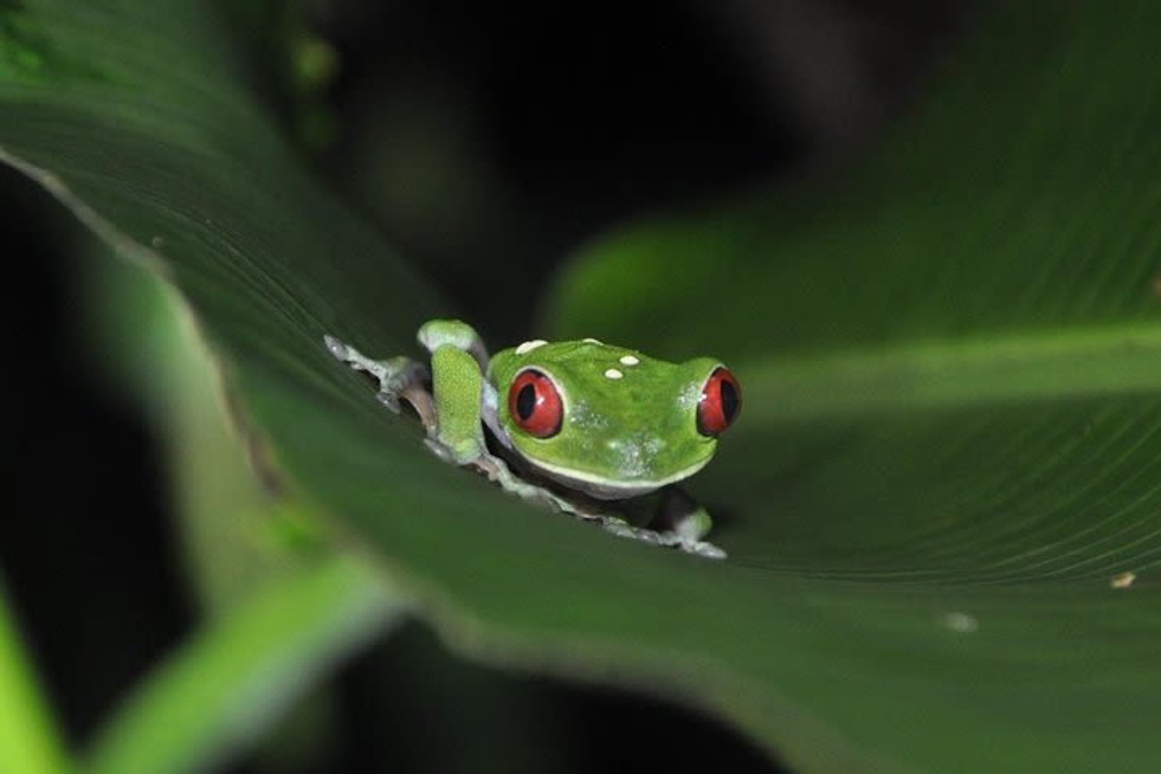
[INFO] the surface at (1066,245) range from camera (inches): 7.8
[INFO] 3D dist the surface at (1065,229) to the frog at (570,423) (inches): 2.2
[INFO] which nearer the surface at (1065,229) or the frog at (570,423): frog at (570,423)
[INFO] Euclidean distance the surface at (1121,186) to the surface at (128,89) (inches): 3.6
